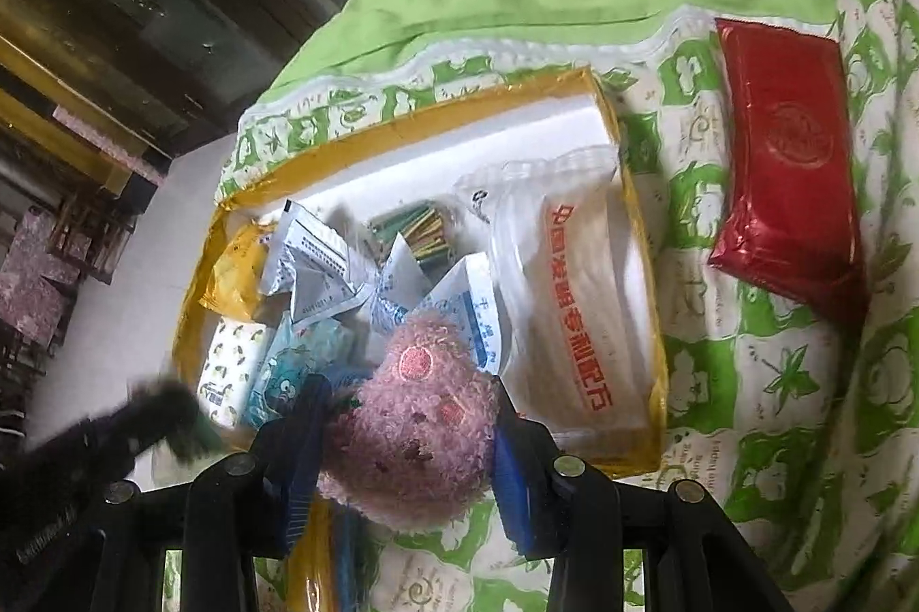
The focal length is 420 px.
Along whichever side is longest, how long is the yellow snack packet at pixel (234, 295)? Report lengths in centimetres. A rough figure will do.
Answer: About 7 cm.
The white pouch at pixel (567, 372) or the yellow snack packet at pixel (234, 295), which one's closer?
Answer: Closer: the white pouch
